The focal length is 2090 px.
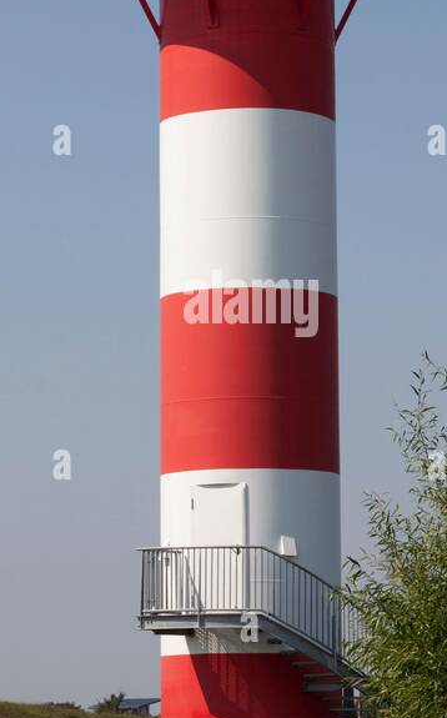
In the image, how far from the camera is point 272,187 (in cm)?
3381

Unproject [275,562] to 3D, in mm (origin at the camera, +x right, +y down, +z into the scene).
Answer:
(820, 3218, 33112)

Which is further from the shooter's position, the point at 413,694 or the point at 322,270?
the point at 322,270

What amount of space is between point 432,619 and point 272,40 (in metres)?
12.4

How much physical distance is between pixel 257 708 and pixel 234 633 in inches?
50.5

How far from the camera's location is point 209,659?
3384 cm

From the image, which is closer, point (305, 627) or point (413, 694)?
point (413, 694)

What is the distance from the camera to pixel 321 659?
109 ft

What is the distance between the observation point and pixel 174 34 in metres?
35.2

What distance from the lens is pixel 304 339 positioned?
3380cm

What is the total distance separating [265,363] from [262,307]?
959mm

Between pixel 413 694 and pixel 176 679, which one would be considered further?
pixel 176 679

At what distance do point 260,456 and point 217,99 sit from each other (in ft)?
19.4

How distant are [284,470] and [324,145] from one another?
5.50 m

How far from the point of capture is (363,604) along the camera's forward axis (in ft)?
90.8

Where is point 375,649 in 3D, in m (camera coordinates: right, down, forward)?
(1.94, 3.72, 26.75)

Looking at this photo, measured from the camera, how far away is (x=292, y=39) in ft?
114

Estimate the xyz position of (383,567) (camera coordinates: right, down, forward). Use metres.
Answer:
(2.11, 2.74, 27.46)

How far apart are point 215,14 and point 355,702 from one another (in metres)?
11.6

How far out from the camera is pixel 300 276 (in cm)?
3386

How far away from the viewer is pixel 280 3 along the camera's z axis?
3469cm
